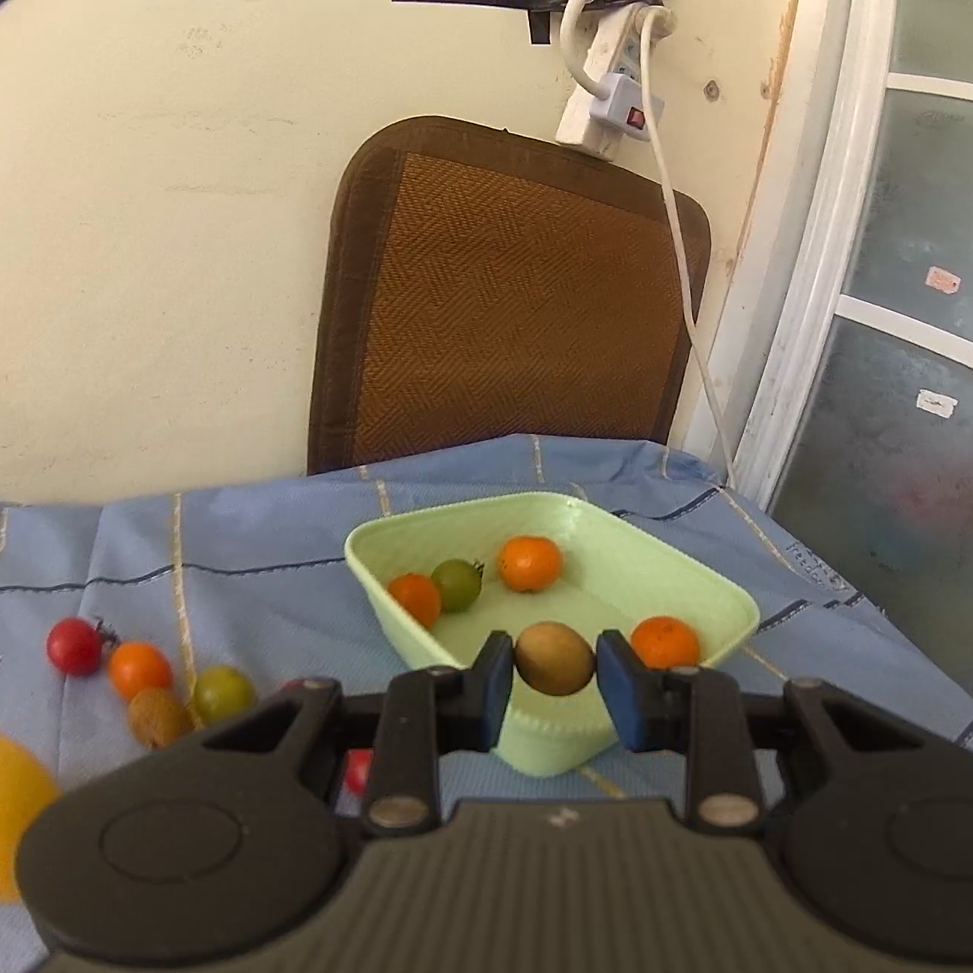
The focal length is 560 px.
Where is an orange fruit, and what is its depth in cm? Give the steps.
Pixel: (530, 562)
Edges: (498, 564), (562, 564)
Size in pixels = 562 - 498 = 64 px
Physical size: about 4.0 cm
Depth = focal length * physical size / size in pixels = 560 * 4.0 / 64 = 35.0 cm
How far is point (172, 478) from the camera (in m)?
0.36
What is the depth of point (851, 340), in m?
0.50
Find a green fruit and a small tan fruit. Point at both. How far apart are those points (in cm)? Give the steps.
Green fruit: pixel (459, 579), depth: about 31.2 cm
Small tan fruit: pixel (554, 660), depth: about 14.2 cm
Difference across the image: about 5.7 cm
Depth difference = 31.2 - 14.2 = 17.0 cm
Straight-line distance = sqrt(difference across the image^2 + depth difference^2) = sqrt(5.7^2 + 17.0^2) = 17.9 cm
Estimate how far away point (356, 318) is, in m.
0.37
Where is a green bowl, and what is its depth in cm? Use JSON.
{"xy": [621, 575], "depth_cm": 35.8}
